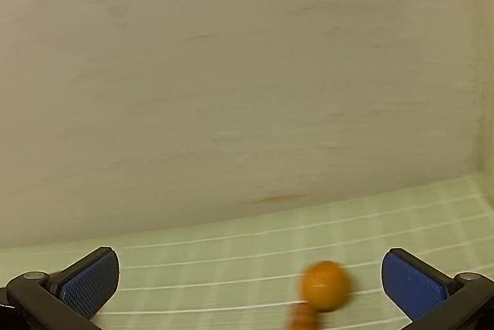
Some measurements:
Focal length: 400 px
Operator: Would the round orange at (x=325, y=284) make it through a 2 cm-wide passage?
Robot: no
